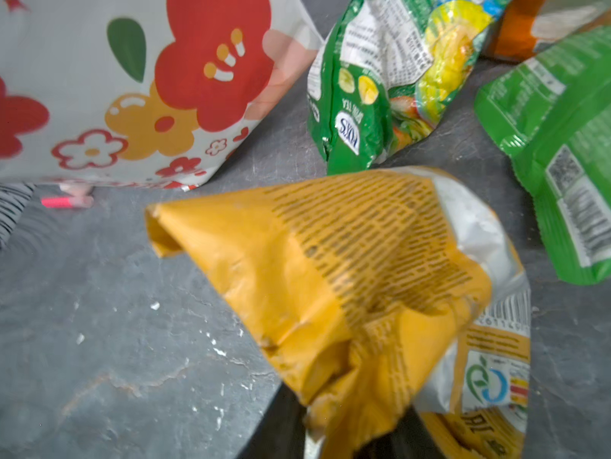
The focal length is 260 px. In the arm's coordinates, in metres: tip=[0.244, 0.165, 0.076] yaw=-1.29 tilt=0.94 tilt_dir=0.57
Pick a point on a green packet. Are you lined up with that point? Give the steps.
Green packet: pixel (397, 56)
Going straight down, the gripper lands at: (383, 366)
Gap right in the image ≈ 0.033 m
Gap up in the image ≈ 0.147 m
Image right, in the arm's axes = (cos(yaw), sin(yaw)) = (cos(-1.29), sin(-1.29)) = (0.277, -0.961)
Image up, in the arm's axes = (-sin(yaw), cos(yaw)) = (0.961, 0.277)
Move = gap right × image right + gap up × image up = 0.033 × (0.277, -0.961) + 0.147 × (0.961, 0.277) = (0.150, 0.009) m
New position = tip + move = (0.244, 0.165) + (0.150, 0.009) = (0.394, 0.174) m
Length of the move = √(0.150² + 0.009²) = 0.150 m
Lined up (within 0.02 m)? 0.150 ≥ 0.02, so no
